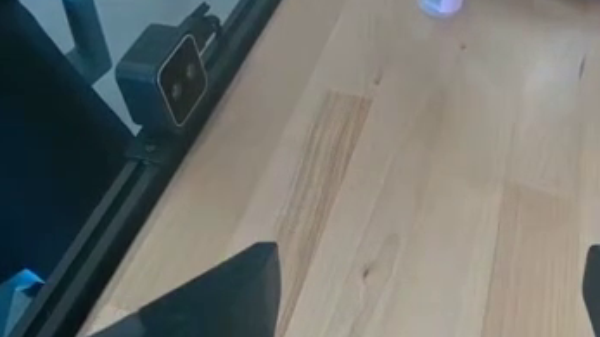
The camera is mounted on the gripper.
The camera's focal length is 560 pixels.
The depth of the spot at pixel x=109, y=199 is 12.9 inches.
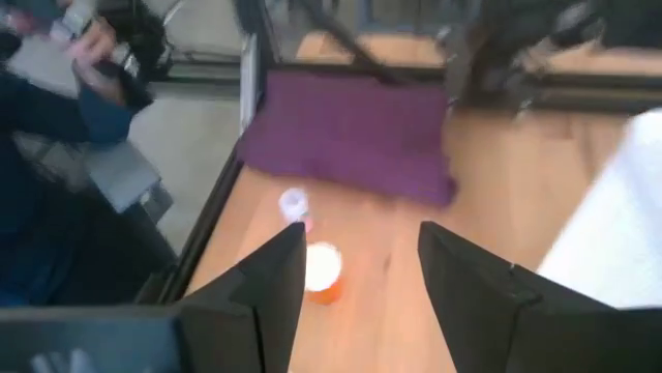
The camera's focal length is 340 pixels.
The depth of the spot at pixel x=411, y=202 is 17.3 inches.
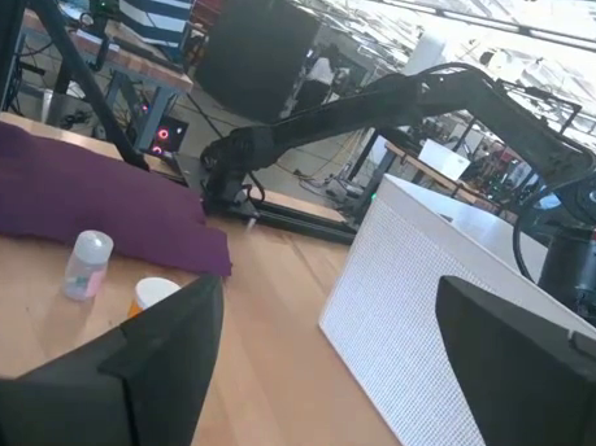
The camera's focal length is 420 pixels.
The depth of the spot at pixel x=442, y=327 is 3.8 inches.
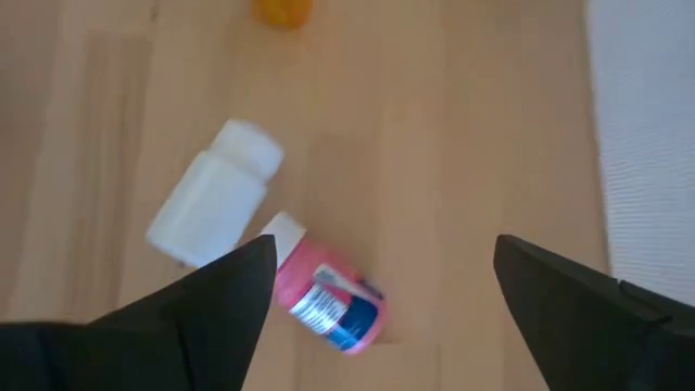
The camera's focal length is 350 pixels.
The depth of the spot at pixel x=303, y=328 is 8.1 inches.
